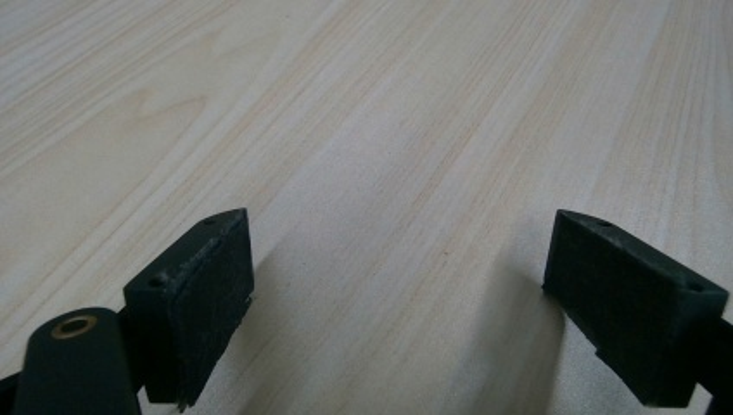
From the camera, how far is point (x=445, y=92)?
138 mm
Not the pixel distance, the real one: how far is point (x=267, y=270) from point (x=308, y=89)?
70 mm
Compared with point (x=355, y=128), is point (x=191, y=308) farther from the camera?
no
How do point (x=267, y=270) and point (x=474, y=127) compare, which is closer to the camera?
point (x=267, y=270)
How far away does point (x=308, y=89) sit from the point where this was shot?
138 mm
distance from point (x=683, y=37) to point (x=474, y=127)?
105 mm
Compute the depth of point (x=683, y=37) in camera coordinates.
153 mm
